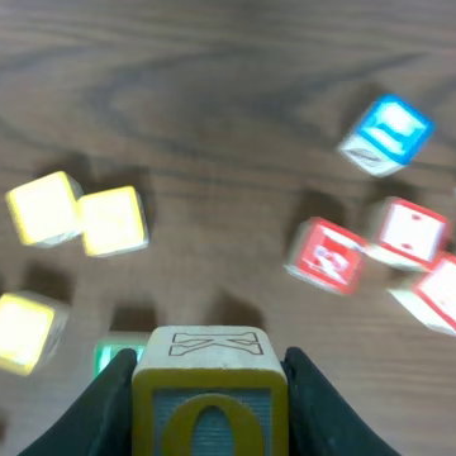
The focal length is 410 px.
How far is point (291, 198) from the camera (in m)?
0.247
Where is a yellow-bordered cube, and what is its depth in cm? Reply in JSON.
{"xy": [28, 317], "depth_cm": 20.7}
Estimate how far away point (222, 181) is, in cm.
24.7
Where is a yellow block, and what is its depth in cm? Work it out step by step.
Pixel: (113, 221)
Edges: (106, 191), (118, 252)
Size in the image = √((118 − 106)² + (252 − 191)²) = 62 px
Actual size ≈ 3.2 cm
Distance from the camera = focal length × actual size ÷ size in the image = 410 × 3.2 ÷ 62 = 21.2 cm
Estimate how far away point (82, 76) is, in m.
0.253
